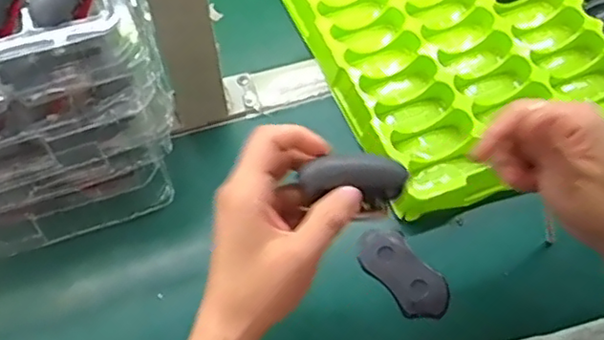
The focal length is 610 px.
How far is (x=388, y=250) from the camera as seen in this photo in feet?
1.586

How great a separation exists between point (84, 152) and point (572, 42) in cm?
44.0

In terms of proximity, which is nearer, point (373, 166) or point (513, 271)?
point (373, 166)

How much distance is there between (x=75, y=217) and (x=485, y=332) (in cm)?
32.8

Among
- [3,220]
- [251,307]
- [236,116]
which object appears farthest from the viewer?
[236,116]

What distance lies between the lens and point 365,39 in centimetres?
55.6

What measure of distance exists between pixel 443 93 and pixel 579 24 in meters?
0.152

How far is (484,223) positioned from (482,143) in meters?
0.134

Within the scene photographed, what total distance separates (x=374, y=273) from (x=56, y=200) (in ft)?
0.823

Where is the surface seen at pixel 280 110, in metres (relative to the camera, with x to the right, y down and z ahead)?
(-0.019, -0.053, 0.542)

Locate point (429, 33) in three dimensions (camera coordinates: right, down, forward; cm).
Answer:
(11.9, -12.7, 56.8)

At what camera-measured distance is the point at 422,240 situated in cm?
48.6

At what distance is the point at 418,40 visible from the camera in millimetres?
557

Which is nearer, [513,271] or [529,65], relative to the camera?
[513,271]

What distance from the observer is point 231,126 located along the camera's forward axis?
54.3 cm

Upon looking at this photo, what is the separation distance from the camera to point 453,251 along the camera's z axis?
48.3 centimetres

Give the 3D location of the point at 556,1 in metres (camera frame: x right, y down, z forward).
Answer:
(0.244, -0.161, 0.581)

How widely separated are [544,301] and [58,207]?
0.380 meters

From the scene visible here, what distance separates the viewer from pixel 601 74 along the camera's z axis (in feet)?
1.788

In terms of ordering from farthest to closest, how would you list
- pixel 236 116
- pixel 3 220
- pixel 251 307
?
pixel 236 116 → pixel 3 220 → pixel 251 307

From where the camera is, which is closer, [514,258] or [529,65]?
[514,258]

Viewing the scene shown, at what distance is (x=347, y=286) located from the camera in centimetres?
47.2

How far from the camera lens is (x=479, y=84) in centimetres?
55.4
